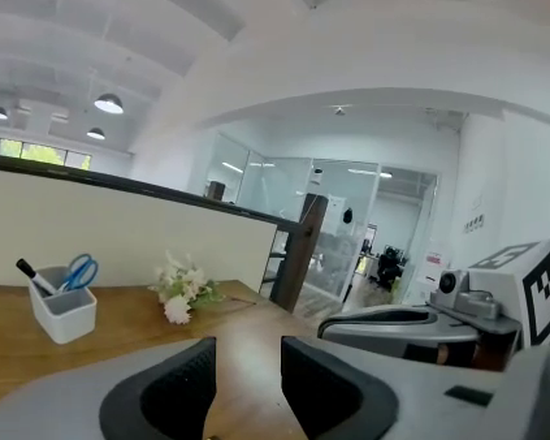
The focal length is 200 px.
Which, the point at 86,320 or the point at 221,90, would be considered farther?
the point at 221,90

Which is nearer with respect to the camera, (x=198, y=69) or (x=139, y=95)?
(x=198, y=69)

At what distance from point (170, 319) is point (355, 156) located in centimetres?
353.4

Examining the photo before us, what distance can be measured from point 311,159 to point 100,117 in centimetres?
565.8

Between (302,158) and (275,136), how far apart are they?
87.1 cm

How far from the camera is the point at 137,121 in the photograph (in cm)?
467.1

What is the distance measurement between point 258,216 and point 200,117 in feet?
8.234

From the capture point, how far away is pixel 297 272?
5.160ft

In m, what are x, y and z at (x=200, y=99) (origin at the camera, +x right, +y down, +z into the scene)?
(-1.094, -1.902, 2.695)

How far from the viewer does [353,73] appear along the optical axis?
141.2 centimetres

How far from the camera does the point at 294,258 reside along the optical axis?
1.539 m

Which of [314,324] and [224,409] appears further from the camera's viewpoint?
[314,324]

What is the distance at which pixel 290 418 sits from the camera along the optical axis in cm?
21.0

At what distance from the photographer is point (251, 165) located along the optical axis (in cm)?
418.8

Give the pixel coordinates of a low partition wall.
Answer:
(26,215)

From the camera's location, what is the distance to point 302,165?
386.1 centimetres

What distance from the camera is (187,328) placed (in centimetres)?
35.5

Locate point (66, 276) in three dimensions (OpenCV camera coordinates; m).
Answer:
(-0.388, 0.098, 0.238)
